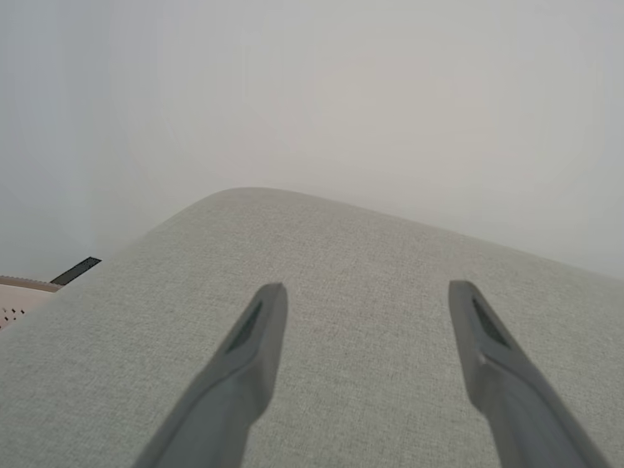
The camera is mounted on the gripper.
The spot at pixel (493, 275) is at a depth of 38.9 centimetres.
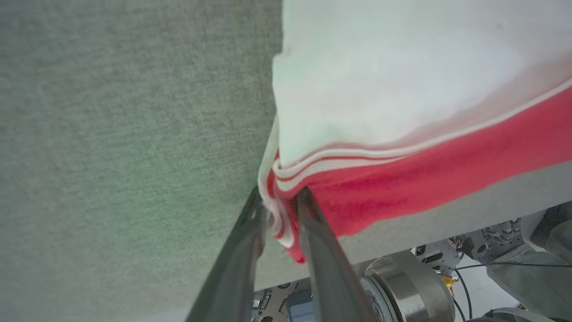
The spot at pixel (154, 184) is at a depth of 9.3 centimetres.
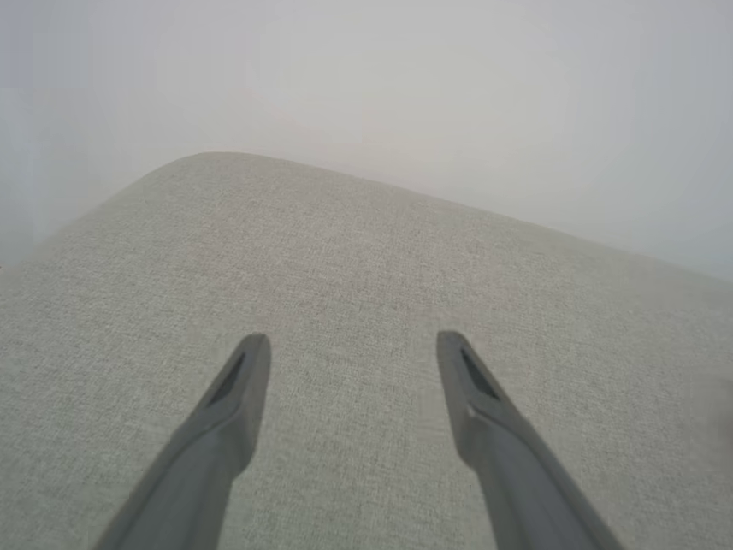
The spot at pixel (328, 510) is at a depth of 18.3 centimetres.
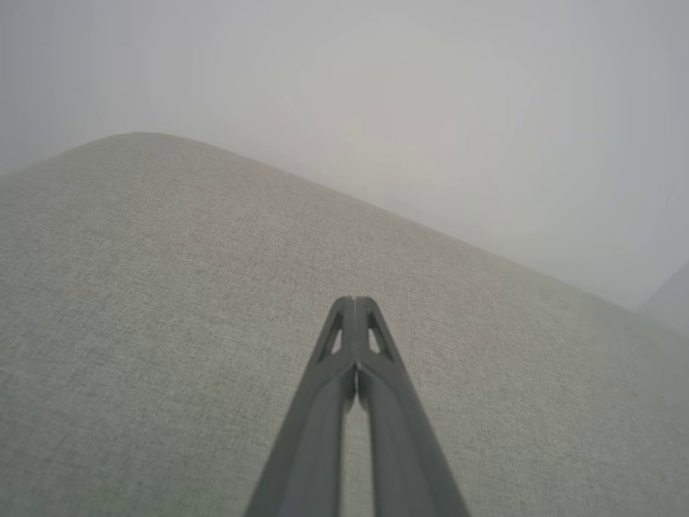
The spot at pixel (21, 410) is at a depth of 16.7 centimetres.
